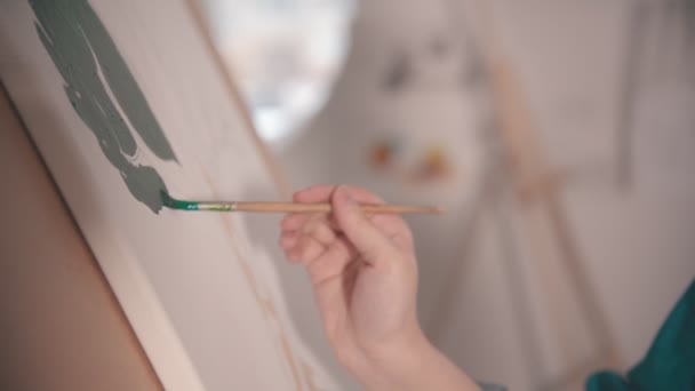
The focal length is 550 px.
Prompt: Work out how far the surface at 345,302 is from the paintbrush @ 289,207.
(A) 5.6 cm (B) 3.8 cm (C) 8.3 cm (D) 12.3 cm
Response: D

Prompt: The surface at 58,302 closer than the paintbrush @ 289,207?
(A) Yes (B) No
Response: A

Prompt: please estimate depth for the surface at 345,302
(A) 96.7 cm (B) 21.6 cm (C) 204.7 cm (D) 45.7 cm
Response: D

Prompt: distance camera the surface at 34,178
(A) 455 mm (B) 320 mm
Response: B

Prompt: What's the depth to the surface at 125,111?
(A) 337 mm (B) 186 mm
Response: A

